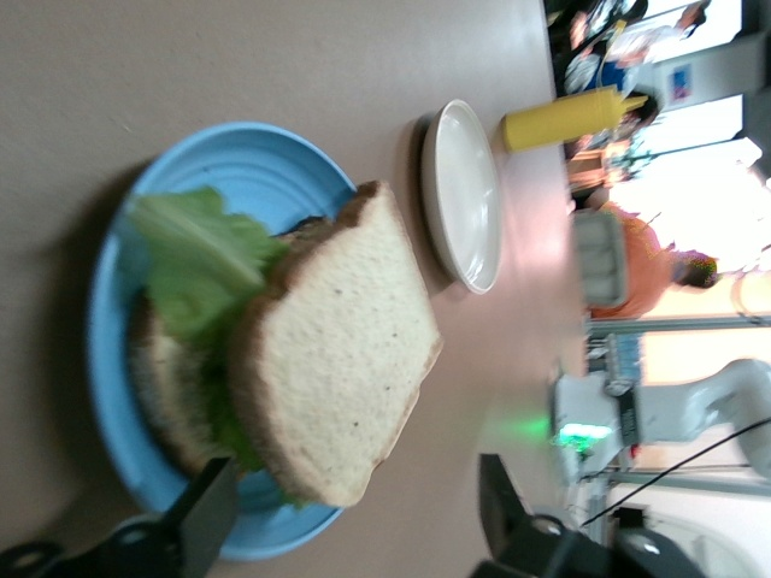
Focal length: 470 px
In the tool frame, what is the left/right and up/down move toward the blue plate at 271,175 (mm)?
53 millimetres left; 118 millimetres up.
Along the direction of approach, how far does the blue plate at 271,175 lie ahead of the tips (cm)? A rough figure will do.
Approx. 10 centimetres.
